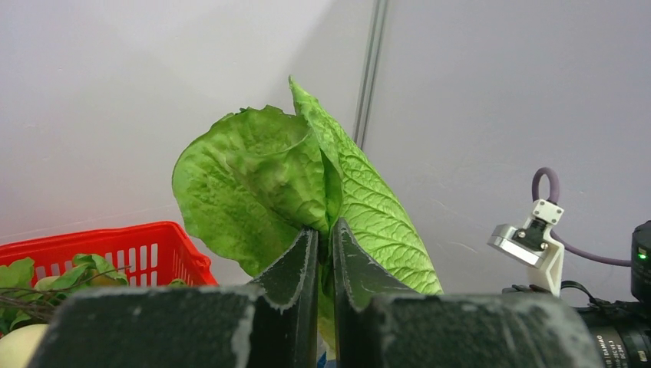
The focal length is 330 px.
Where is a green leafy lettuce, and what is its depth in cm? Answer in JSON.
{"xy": [276, 174], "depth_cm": 11.9}
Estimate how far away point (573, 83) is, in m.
0.596
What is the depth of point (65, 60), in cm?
45.0
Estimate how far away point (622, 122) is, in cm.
55.6
